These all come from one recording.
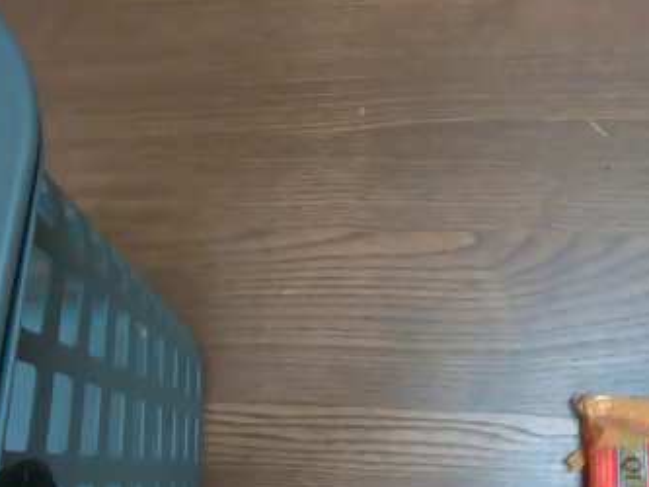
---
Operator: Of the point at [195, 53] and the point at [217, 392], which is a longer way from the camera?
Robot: the point at [195, 53]
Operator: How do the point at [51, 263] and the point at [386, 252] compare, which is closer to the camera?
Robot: the point at [51, 263]
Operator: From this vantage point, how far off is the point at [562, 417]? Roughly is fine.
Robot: 38 cm
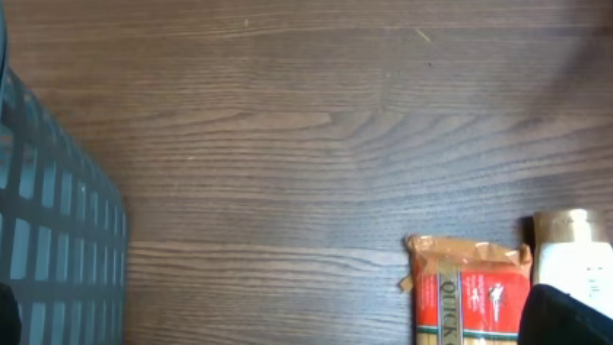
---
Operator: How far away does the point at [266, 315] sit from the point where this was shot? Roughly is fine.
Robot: 40 cm
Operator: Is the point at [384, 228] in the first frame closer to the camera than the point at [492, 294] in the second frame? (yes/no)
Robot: no
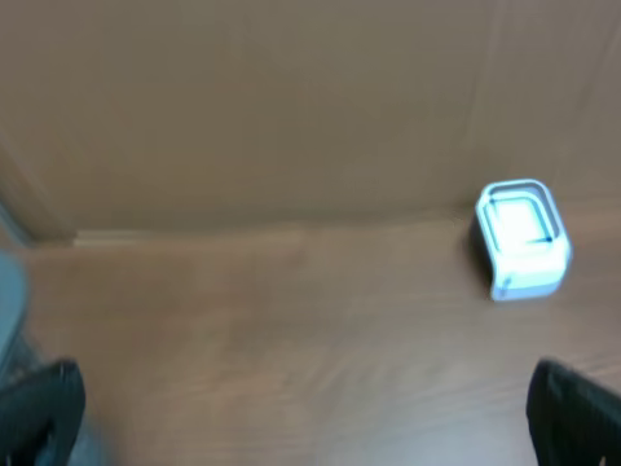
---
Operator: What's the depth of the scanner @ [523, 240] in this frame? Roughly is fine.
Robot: 53 cm
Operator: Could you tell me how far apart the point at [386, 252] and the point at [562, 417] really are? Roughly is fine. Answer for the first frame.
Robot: 16 cm
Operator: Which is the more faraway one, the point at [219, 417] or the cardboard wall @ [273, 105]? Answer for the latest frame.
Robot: the cardboard wall @ [273, 105]
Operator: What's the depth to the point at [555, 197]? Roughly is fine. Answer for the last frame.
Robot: 66 cm
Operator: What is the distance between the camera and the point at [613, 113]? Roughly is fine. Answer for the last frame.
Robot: 56 cm
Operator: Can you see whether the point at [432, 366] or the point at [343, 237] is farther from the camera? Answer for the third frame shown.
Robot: the point at [343, 237]
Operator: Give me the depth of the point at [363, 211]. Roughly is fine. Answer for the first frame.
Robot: 46 cm
